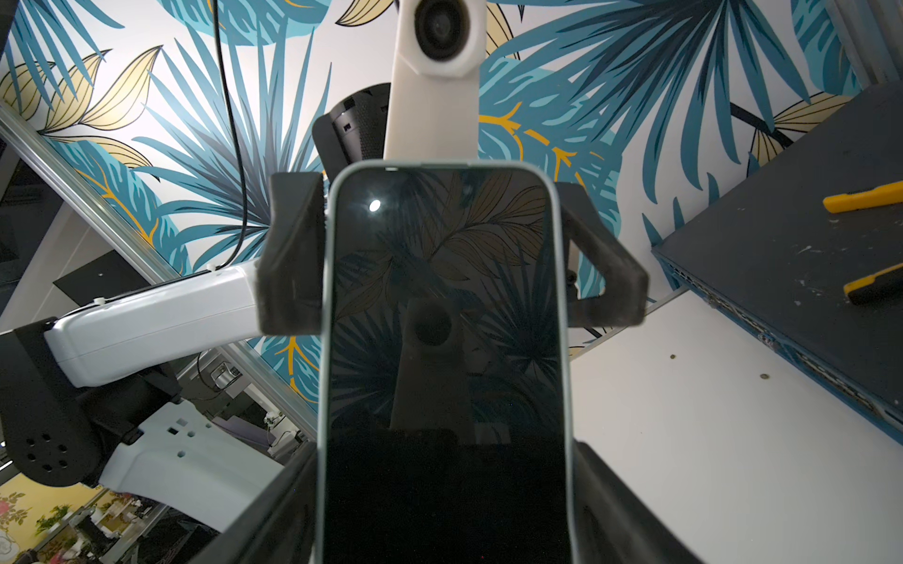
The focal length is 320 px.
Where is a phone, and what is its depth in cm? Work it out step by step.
Location: (443, 478)
Opposite edges: (322, 361), (566, 361)
Size in the image = 566 - 322 = 244 px
Physical size ~ 6.8 cm
Depth = focal length * physical size / size in the image = 320 * 6.8 / 244 = 8.9 cm
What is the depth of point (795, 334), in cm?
26.0
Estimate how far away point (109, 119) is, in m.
0.529
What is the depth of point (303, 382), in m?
0.674
